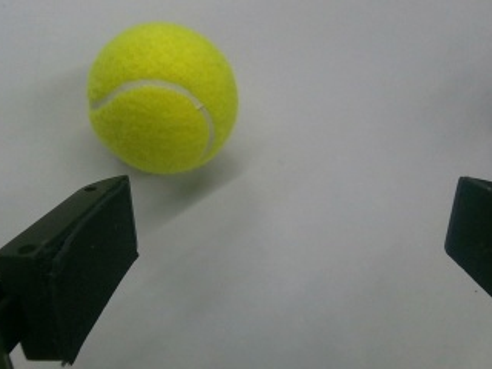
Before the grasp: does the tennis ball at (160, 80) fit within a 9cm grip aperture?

Yes.

